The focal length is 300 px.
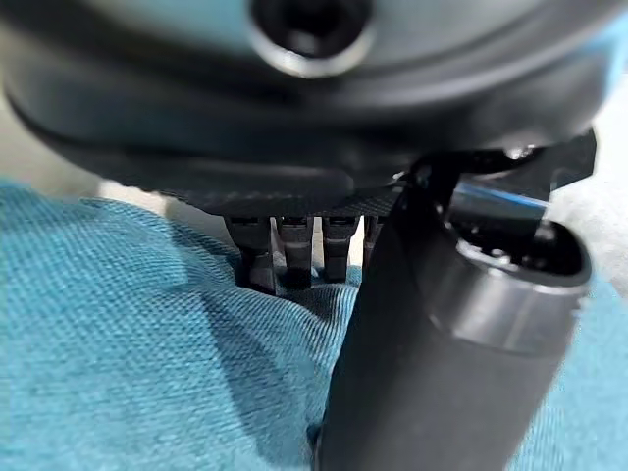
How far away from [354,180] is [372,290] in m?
0.03

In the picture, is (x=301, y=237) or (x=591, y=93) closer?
(x=591, y=93)

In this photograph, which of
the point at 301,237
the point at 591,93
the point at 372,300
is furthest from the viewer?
the point at 301,237

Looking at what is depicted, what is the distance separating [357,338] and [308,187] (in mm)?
39

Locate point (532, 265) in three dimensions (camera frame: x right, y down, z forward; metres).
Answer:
(0.044, 0.004, 0.064)

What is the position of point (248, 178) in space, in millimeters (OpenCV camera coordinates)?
(-18, -15, 66)

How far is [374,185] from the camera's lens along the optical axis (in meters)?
0.07

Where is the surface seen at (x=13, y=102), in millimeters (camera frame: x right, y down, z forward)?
(-57, -26, 52)

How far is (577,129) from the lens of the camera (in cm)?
5.6

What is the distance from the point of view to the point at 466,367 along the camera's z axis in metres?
0.06

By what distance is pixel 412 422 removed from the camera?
6.4cm

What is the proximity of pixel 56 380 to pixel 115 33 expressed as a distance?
3.20 inches

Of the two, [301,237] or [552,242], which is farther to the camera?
[301,237]

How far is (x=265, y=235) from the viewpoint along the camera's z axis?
12.0cm

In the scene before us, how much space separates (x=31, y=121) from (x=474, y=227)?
88mm

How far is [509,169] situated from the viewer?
0.06m

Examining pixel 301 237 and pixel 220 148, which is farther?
pixel 301 237

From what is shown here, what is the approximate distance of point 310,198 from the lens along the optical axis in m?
0.08

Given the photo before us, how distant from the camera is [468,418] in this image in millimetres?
60

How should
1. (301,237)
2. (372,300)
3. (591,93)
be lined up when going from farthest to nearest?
(301,237), (372,300), (591,93)

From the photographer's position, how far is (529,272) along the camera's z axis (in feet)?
0.17

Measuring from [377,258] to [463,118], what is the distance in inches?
1.34
